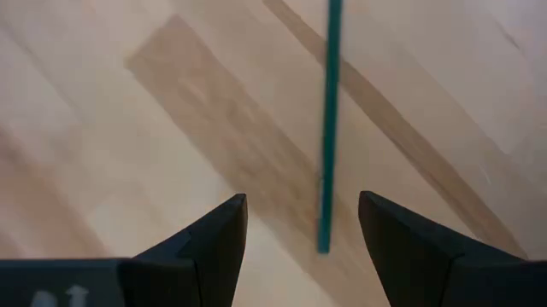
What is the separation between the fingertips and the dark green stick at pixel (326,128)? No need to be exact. 0.07 m
